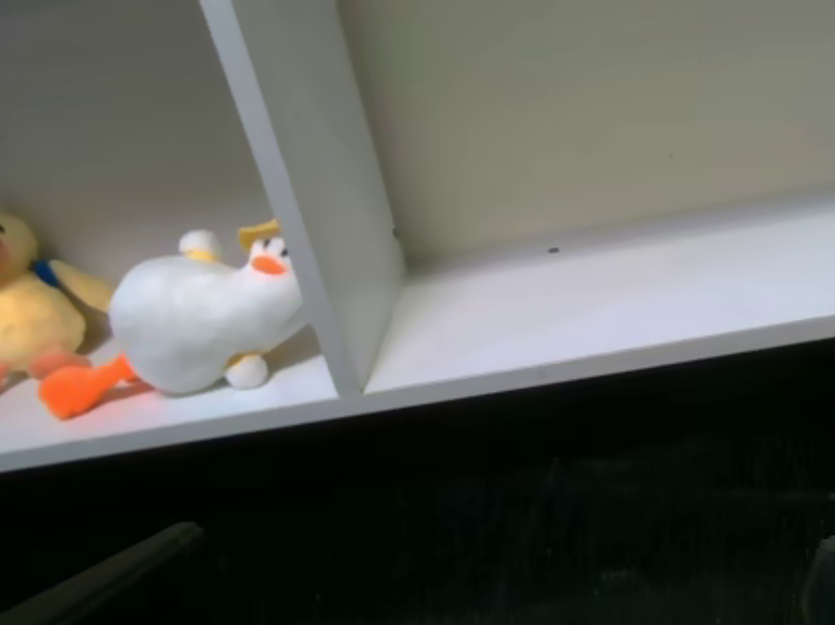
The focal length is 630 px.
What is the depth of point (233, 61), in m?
0.246
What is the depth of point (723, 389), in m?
0.403
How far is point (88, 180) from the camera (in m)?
0.417
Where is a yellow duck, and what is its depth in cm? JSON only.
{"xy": [25, 324], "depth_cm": 39.4}
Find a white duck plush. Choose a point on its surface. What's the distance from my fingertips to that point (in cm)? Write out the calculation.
Where the fingertips would meet: at (513, 540), depth: about 9.9 cm
White duck plush: at (203, 315), depth: about 31.9 cm
Ahead = object depth - fingertip depth = 31.9 - 9.9 = 22.0 cm
Right of the fingertips: about -15.9 cm
Down from the fingertips: about -4.8 cm
Straight-line distance = sqrt(ahead^2 + right^2 + down^2) = sqrt(22.0^2 + (-15.9)^2 + (-4.8)^2) = 27.6 cm
